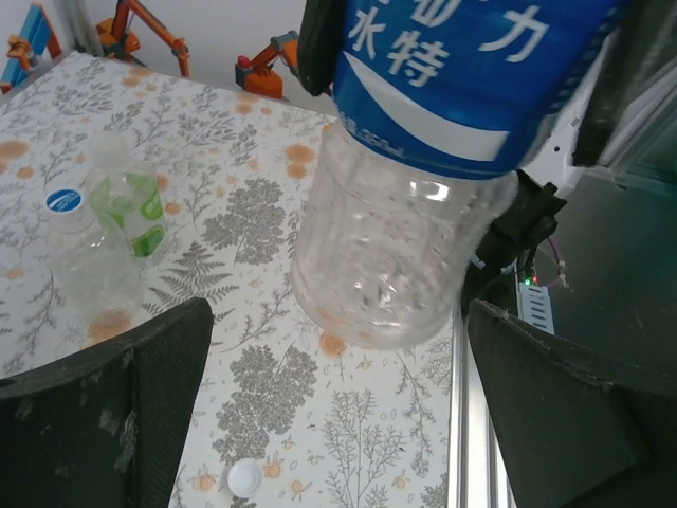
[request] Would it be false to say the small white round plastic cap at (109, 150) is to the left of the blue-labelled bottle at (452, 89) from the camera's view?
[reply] No.
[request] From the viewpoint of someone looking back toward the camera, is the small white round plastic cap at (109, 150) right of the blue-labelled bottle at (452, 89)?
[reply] Yes.
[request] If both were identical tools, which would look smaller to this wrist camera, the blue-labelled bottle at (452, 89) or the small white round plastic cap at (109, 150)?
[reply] The small white round plastic cap.
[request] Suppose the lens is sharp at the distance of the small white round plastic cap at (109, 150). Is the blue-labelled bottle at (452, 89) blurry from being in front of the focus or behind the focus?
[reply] In front of the focus.
